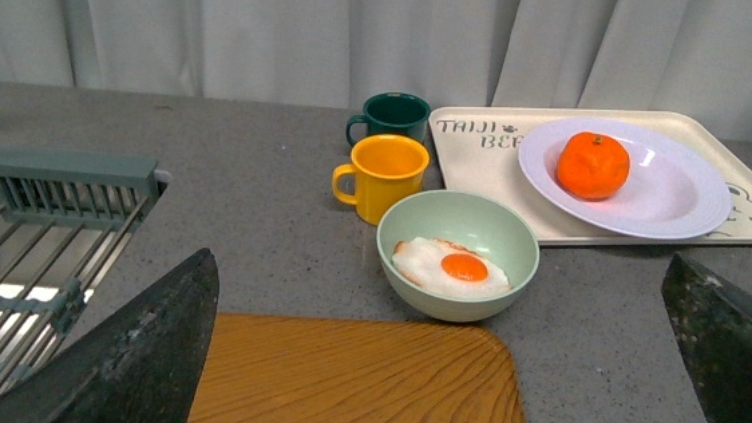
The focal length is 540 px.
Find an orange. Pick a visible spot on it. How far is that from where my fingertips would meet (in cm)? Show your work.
Where the fingertips would meet: pixel (441, 268), depth ≈ 10.2 cm
Orange: pixel (592, 165), depth ≈ 56.7 cm
Ahead = object depth - fingertip depth = 56.7 - 10.2 = 46.5 cm
Right of the fingertips ≈ 20.8 cm
Down from the fingertips ≈ -2.5 cm
Straight-line distance = √(ahead² + right² + down²) = √(46.5² + 20.8² + (-2.5)²) = 51.0 cm
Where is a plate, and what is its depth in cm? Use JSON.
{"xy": [683, 198], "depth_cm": 60.6}
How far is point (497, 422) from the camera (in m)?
0.364
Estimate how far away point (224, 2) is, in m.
0.691
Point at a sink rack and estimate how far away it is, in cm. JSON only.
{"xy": [40, 229], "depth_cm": 61.2}
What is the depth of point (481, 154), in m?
0.671
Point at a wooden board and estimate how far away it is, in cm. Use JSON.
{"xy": [347, 404], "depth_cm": 36.8}
